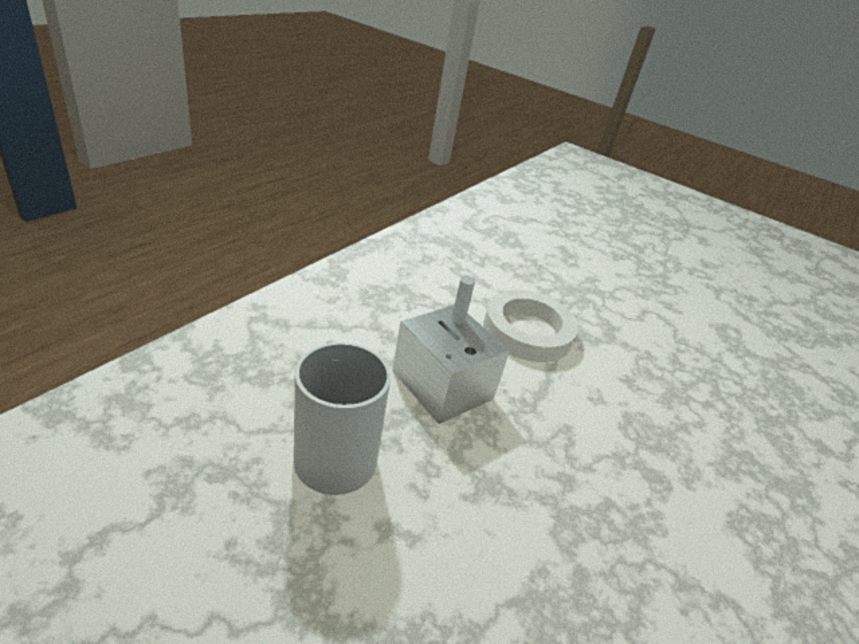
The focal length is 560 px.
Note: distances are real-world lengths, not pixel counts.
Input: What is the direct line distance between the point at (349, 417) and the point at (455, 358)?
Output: 147mm
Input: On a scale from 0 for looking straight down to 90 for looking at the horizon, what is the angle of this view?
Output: 53°
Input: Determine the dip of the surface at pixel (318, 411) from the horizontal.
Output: 89°
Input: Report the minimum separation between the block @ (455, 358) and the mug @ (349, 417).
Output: 72mm
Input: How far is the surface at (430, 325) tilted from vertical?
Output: 90°
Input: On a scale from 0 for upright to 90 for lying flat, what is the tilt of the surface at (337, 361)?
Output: 0°
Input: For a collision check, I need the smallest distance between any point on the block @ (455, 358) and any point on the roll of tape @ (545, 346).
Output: 62mm
